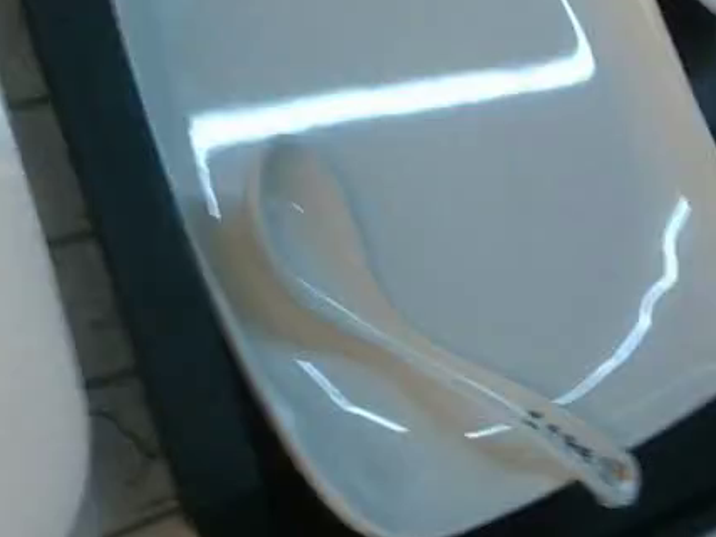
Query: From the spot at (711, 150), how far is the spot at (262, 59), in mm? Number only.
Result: 200
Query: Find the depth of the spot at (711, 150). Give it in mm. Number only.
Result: 583
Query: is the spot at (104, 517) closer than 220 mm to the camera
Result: no
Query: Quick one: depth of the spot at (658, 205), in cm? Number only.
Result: 57.3
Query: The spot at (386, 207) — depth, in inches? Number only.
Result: 18.9
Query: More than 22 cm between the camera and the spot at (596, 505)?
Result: yes
